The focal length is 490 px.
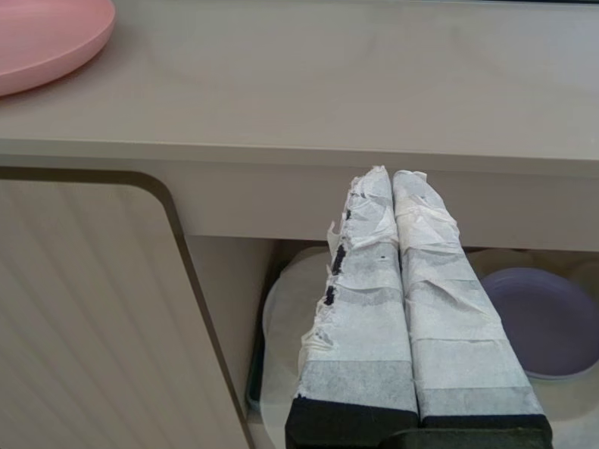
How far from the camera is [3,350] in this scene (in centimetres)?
57.5

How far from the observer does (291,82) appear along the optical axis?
397mm

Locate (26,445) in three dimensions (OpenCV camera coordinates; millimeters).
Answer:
(-405, 332, 789)

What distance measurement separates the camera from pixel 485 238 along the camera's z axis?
15.36 inches

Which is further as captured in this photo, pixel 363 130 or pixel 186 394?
pixel 186 394

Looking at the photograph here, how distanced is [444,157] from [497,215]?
77 millimetres

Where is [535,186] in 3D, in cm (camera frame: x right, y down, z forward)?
(16.9, -2.7, 33.7)

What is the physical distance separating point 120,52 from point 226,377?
359 mm

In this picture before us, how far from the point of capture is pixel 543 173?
322 millimetres

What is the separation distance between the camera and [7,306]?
50.7cm

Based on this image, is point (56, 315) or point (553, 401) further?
point (553, 401)

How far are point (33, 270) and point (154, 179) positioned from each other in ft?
0.546

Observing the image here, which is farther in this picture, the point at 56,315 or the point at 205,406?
the point at 205,406

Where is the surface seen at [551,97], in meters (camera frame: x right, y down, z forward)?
(0.198, -0.100, 0.367)

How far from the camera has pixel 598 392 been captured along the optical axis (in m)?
0.615

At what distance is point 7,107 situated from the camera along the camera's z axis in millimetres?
390

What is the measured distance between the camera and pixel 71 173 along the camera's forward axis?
0.382 meters

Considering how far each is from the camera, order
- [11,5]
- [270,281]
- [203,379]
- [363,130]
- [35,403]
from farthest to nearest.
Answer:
1. [270,281]
2. [35,403]
3. [203,379]
4. [11,5]
5. [363,130]

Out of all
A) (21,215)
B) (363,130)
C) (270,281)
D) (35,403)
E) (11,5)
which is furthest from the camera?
(270,281)

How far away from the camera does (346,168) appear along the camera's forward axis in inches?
13.56

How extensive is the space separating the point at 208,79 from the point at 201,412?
0.429 meters

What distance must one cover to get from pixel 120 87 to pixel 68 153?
0.245 feet

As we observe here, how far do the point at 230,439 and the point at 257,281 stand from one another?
220mm
